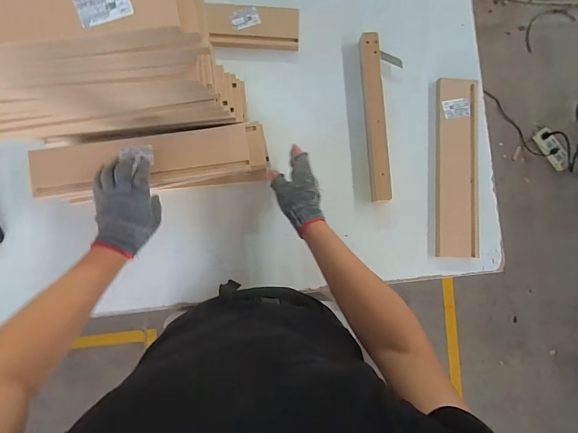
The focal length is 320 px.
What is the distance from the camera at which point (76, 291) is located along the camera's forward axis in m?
0.46

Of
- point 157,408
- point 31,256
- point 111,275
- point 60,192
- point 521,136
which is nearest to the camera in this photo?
point 157,408

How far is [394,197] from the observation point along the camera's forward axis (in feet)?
2.37

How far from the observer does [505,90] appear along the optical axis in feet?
5.42

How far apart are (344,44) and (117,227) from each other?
0.59 metres

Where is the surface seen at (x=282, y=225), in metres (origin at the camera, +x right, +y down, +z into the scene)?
(-0.013, 0.020, 0.679)

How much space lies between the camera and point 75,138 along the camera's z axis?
2.161 ft

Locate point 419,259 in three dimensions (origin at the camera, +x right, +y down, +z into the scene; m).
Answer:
(0.289, 0.095, 0.710)

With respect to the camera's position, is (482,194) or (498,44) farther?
(498,44)

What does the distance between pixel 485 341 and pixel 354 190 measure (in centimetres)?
139.5

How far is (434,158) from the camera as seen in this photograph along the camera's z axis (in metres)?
0.71

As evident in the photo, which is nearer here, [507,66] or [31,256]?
[31,256]

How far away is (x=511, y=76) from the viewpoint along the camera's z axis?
5.331 ft

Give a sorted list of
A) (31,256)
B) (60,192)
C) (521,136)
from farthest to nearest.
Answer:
(521,136)
(31,256)
(60,192)

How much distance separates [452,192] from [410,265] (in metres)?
0.18

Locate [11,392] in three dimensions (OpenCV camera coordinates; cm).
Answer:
(-28.9, 18.4, 34.3)

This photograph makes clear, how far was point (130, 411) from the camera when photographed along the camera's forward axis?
406 millimetres

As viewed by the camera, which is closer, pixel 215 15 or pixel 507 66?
pixel 215 15

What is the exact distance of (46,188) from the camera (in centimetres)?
62.1

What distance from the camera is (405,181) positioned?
72.0cm

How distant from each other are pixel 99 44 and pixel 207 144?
0.26 m

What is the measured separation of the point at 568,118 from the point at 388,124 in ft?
4.88

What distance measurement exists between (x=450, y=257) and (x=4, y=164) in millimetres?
942
